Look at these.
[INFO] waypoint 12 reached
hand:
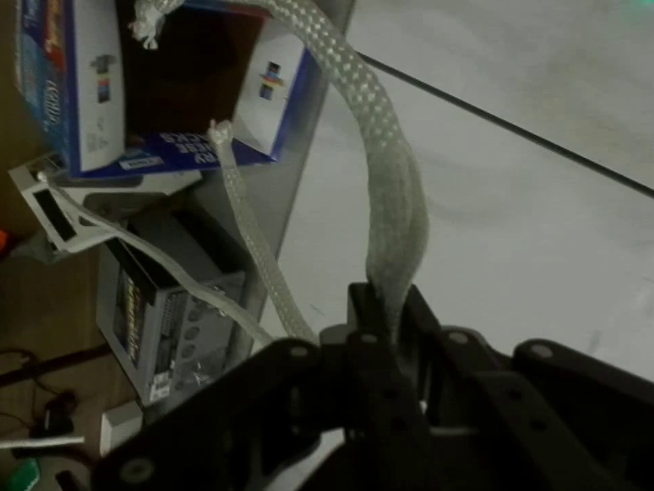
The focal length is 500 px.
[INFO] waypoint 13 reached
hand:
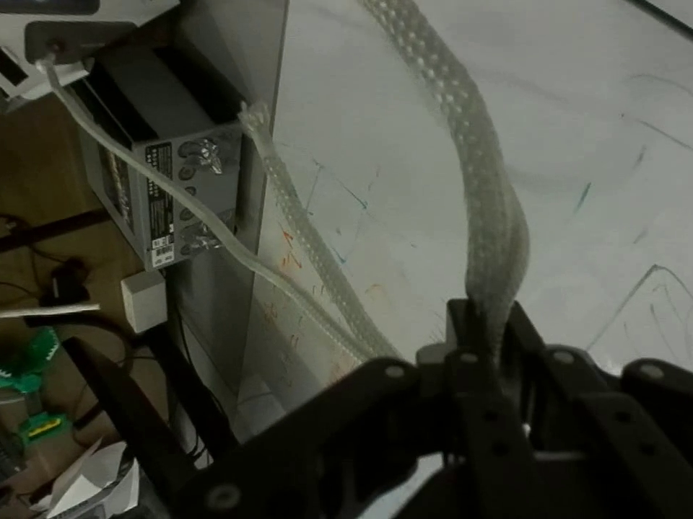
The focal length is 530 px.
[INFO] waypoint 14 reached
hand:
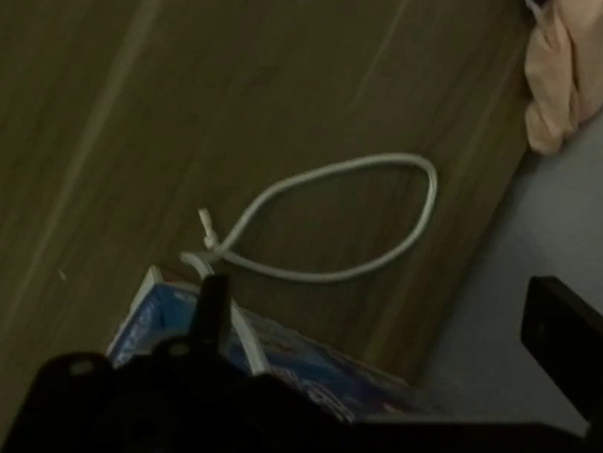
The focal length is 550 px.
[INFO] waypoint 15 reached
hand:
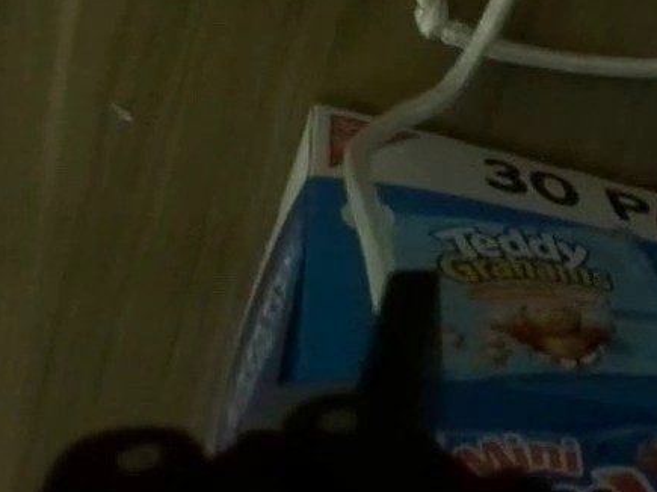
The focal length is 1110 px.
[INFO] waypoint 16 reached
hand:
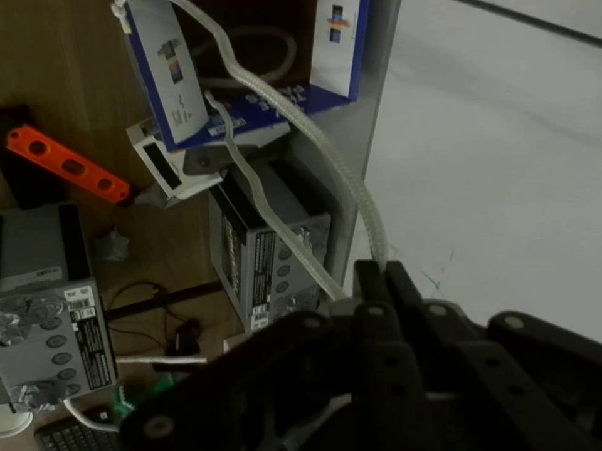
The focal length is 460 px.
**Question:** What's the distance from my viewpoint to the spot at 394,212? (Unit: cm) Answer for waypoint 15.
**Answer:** 32.5cm or so.

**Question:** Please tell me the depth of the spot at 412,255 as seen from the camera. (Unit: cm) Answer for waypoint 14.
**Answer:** 45.3cm.

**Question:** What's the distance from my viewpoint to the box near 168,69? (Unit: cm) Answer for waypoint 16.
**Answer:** 47.2cm from the camera.

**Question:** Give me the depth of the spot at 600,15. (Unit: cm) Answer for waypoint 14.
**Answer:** I'd estimate 39.8cm.

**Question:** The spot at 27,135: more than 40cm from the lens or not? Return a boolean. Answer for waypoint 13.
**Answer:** true

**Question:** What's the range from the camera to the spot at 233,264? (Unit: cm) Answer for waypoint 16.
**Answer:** The spot at 233,264 sits about 77.2cm away.

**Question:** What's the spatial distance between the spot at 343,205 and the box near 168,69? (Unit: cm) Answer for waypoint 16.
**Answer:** roughly 35.6cm

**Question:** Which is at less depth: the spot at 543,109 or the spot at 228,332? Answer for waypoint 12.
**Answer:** The spot at 543,109.

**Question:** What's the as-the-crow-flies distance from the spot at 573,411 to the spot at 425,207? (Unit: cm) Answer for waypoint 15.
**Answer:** Somewhere around 8.2cm.

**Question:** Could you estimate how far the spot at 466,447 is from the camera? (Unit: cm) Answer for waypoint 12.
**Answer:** Its depth is about 9.4cm.

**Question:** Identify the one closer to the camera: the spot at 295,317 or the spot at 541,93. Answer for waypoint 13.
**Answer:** It's the spot at 541,93.

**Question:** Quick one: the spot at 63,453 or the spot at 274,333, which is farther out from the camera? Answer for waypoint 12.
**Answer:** The spot at 63,453 lies farther out.

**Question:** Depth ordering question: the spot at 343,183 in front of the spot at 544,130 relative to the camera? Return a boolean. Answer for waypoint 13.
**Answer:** false

